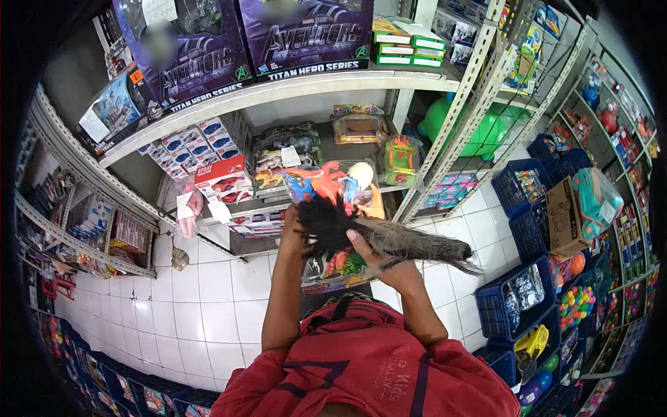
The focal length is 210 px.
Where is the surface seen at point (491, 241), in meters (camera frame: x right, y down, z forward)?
(1.290, 0.295, 1.482)

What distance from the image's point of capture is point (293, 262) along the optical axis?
1.094 feet

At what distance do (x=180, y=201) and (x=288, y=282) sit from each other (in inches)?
25.21

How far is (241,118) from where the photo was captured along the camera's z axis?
2.455 ft

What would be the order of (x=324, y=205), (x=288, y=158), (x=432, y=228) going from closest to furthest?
1. (x=324, y=205)
2. (x=288, y=158)
3. (x=432, y=228)

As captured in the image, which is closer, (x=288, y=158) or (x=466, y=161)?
(x=288, y=158)

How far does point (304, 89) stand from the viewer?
32.8cm

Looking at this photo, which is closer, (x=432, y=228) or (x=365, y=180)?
(x=365, y=180)

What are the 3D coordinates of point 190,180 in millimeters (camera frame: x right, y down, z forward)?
(-598, -104, 687)

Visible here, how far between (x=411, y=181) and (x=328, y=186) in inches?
17.85

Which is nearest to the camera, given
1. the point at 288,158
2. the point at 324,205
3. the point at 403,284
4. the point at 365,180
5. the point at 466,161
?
the point at 403,284

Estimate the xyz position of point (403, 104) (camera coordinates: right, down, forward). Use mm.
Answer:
(290, -475, 877)

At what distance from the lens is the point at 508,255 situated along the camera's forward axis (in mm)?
1397

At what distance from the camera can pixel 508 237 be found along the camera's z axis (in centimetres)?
145.0

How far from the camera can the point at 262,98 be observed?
322 mm

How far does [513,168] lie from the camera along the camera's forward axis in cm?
131.4

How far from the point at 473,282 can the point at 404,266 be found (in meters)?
1.470

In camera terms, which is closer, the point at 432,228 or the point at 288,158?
the point at 288,158

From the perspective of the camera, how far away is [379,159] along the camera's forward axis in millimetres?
782

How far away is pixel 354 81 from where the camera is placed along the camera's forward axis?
1.084 ft

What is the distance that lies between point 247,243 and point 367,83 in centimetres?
118.6

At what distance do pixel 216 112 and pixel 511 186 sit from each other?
81.12 inches

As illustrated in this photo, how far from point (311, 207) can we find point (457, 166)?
2.703ft
